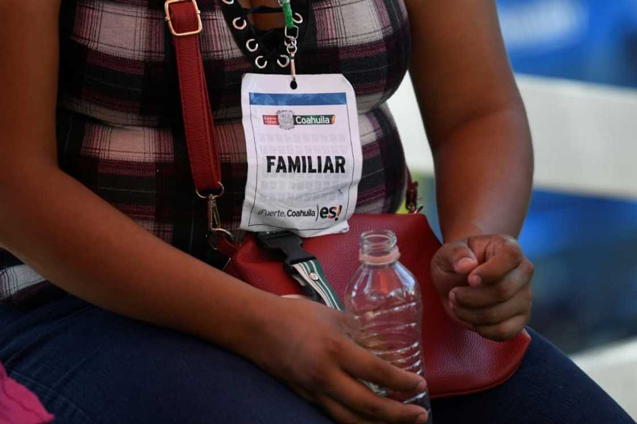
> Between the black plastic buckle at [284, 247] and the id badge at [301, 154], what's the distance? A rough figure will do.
Around 8 cm.
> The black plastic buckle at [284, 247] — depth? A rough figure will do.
About 113 cm.
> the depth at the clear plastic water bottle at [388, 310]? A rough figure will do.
Somewhere near 109 cm.
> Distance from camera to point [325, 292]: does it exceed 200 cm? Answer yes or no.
no
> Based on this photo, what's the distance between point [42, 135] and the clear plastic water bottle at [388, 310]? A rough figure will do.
Estimated: 32 cm.
